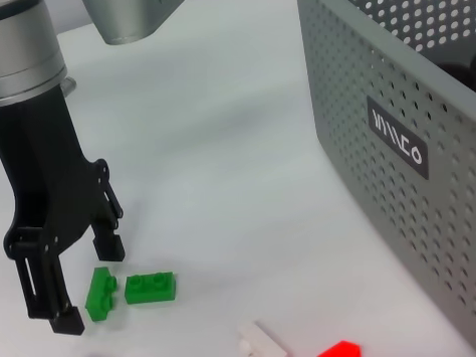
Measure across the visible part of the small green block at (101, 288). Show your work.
Physical span ≈ 3.4 cm
Endpoints: (96, 320), (106, 267)
Span in pixels = √((106 − 96)² + (320 − 267)²) = 54 px
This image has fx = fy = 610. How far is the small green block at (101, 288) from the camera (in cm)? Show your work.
Depth = focal length × physical span / span in pixels = 610 × 3.4 / 54 = 38.4 cm
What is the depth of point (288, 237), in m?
0.407
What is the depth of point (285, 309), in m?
0.363
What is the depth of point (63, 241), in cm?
34.5
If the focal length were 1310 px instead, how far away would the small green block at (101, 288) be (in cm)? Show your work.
Depth = focal length × physical span / span in pixels = 1310 × 3.4 / 54 = 82.5 cm
